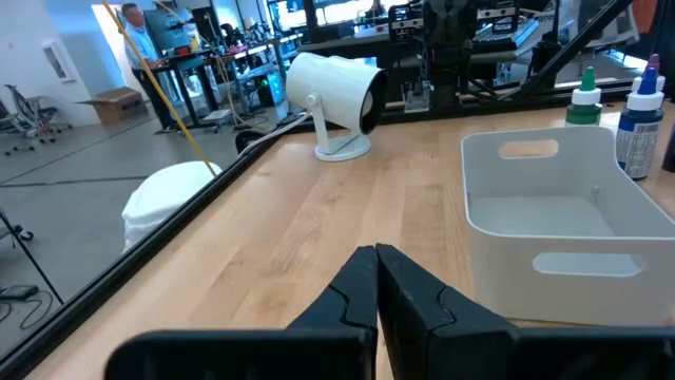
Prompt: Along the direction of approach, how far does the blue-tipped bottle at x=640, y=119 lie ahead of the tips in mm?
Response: 274

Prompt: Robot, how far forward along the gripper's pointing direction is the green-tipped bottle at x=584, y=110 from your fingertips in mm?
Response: 330

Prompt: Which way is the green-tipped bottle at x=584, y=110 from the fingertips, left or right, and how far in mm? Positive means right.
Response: +289

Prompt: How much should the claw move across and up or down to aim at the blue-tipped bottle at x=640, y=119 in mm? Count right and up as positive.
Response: [+312, +6]

